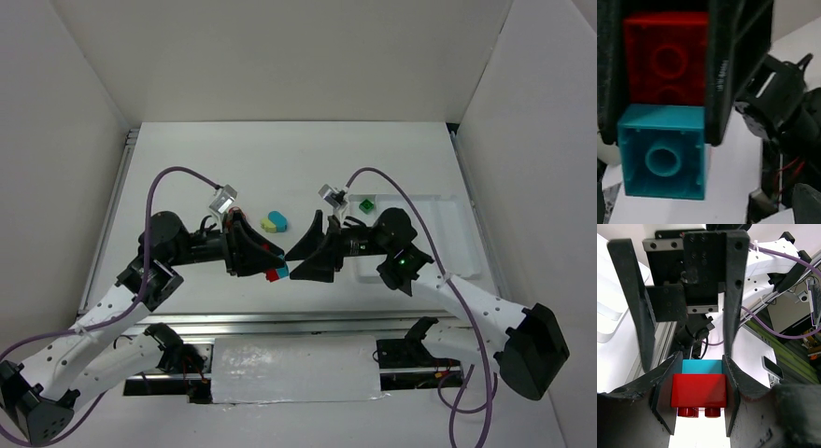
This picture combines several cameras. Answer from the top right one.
the red lego at (x=668, y=57) depth value ... 15 cm
the teal-blue lego at (x=662, y=164) depth value ... 14 cm
the surface at (x=774, y=76) depth value ... 46 cm
the surface at (x=640, y=88) depth value ... 15 cm
the surface at (x=724, y=57) depth value ... 13 cm
the surface at (x=686, y=100) depth value ... 15 cm
the surface at (x=709, y=32) observed depth ... 13 cm
